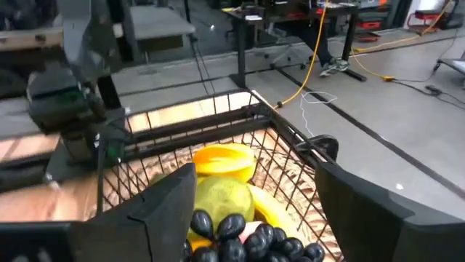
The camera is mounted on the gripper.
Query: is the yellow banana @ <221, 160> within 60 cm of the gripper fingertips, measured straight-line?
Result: Yes.
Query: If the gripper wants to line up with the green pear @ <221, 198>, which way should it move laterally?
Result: left
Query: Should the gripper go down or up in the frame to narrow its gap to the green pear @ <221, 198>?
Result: down
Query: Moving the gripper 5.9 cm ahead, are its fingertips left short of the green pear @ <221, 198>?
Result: Yes.
